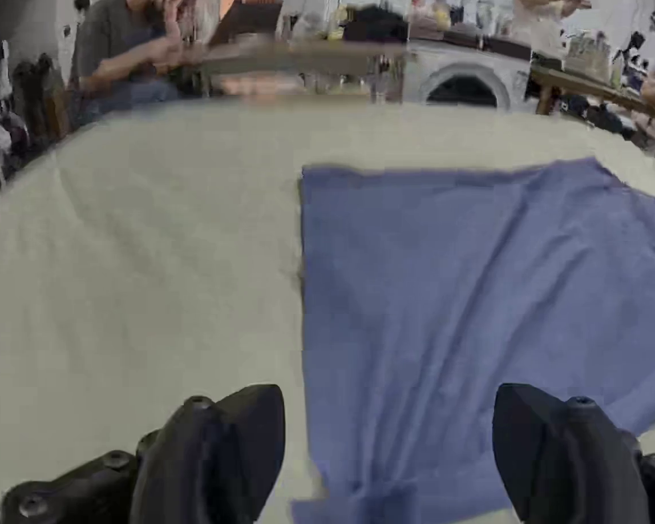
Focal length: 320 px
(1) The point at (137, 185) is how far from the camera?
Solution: Maybe 18.4 inches.
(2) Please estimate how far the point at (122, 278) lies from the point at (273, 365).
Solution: About 7.9 inches, straight-line.
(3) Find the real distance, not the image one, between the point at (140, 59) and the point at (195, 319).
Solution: approx 47.6 inches
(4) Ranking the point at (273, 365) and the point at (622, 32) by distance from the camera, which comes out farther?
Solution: The point at (622, 32) is further away.
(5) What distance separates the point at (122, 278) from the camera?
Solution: It's about 12.3 inches away.
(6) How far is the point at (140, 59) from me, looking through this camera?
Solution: Somewhere near 37.6 inches.
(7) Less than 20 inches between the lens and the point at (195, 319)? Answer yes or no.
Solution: Yes
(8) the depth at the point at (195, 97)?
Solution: About 50.5 inches from the camera.
